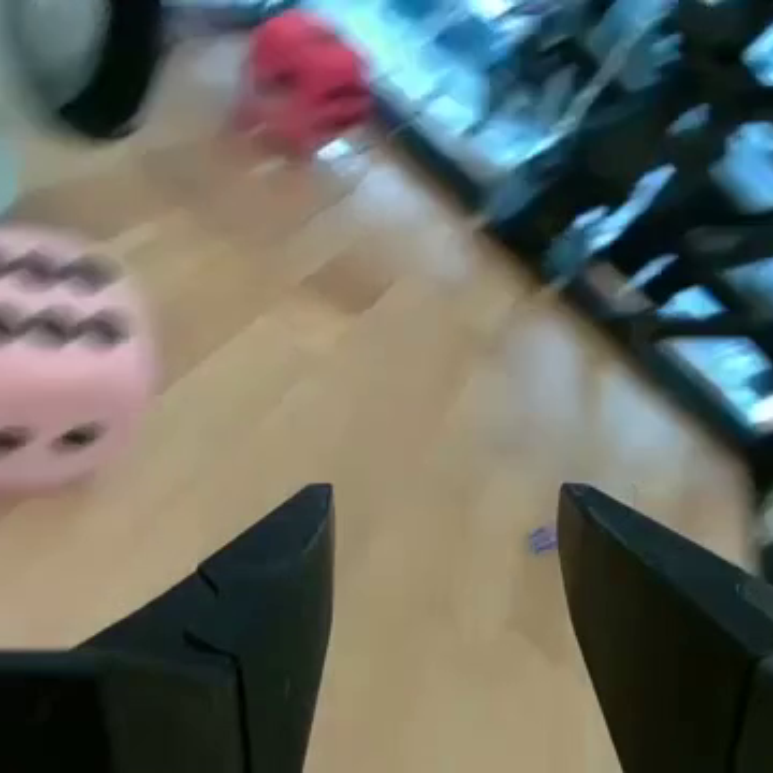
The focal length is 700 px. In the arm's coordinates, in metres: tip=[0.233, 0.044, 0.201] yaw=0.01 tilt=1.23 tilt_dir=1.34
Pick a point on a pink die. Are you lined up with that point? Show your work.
Pink die: at (28, 376)
Where the gripper would land if lowered straight down: below the image
Offset right in the image ≈ -0.070 m
Offset up in the image ≈ 0.131 m
Image right, in the arm's axes = (cos(yaw), sin(yaw)) = (cos(0.01), sin(0.01)) = (1.000, 0.010)
Image up, in the arm's axes = (-sin(yaw), cos(yaw)) = (-0.010, 1.000)
Move = offset right · image right + offset up · image up = -0.070 · (1.000, 0.010) + 0.131 · (-0.010, 1.000) = (-0.071, 0.130) m
Goal = tip + move = (0.233, 0.044) + (-0.071, 0.130) = (0.162, 0.174) m
Distance to move = √((-0.071)² + 0.130²) = 0.148 m
Lined up (within 0.02 m)? 0.148 ≥ 0.02, so no
